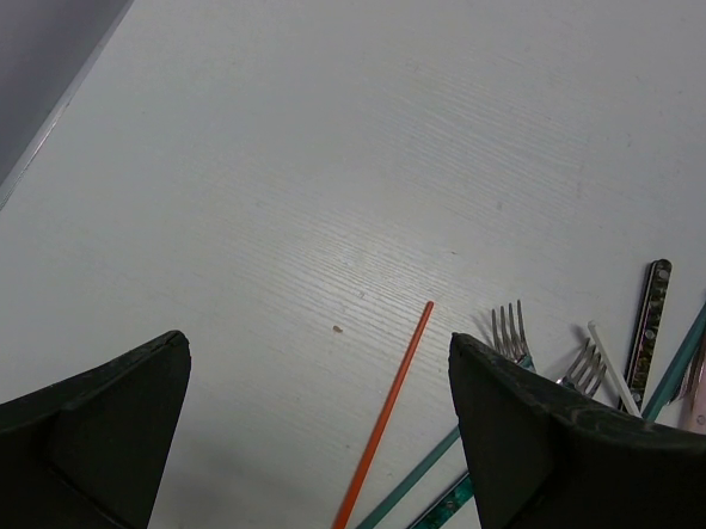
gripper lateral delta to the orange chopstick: Right 14 millimeters.
